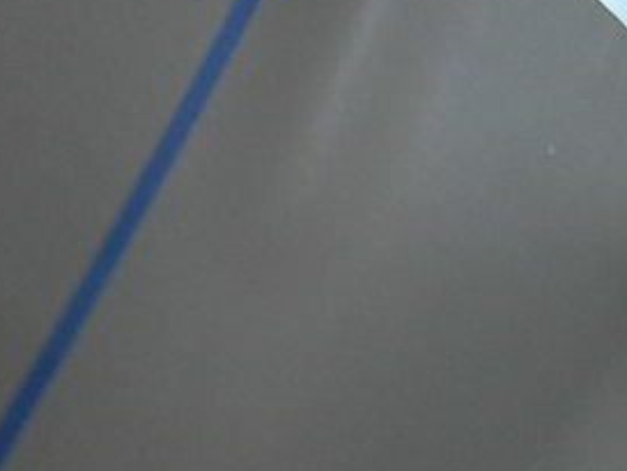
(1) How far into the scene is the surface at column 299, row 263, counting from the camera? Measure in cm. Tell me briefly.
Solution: Maybe 48.6 cm.
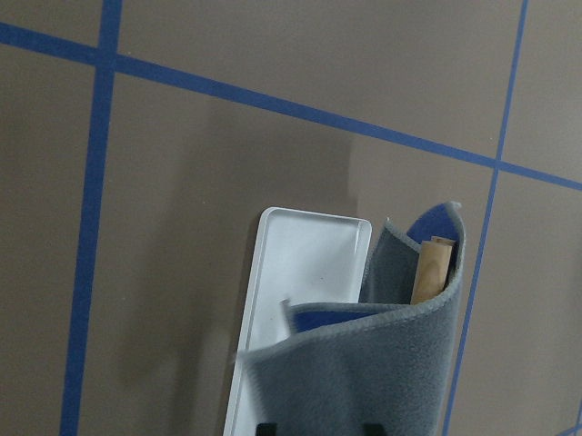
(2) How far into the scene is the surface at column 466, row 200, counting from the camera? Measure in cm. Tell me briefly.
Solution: Maybe 46.5 cm.
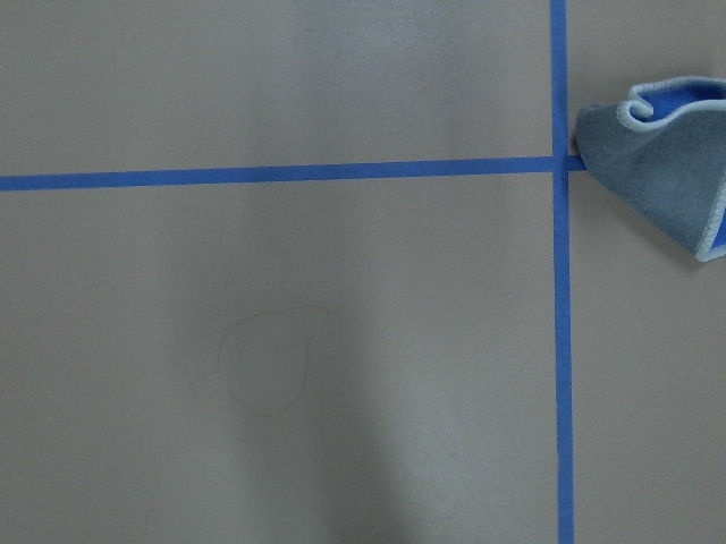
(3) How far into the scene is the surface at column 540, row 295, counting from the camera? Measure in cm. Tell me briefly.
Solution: Maybe 34.1 cm.
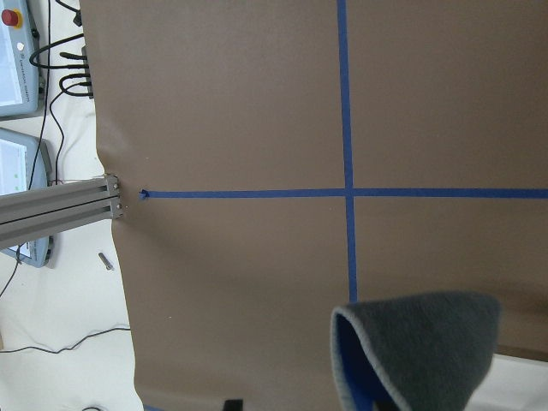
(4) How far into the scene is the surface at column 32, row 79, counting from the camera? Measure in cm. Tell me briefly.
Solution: Maybe 78.0 cm.
